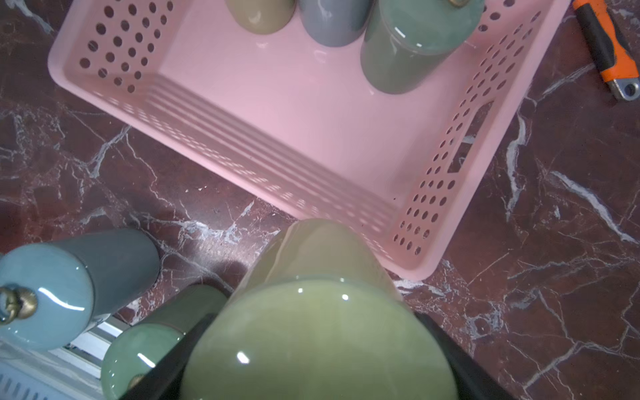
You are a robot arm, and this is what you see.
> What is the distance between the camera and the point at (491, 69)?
The camera is 21.5 cm from the point at (491, 69).
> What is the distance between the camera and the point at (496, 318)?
The camera is 26.6 cm from the point at (496, 318).
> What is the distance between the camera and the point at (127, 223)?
The camera is 26.1 cm from the point at (127, 223).
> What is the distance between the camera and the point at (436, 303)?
The camera is 26.5 cm from the point at (436, 303).
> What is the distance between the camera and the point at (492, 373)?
The camera is 26.7 cm from the point at (492, 373).
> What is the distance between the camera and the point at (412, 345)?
The camera is 5.8 cm from the point at (412, 345).
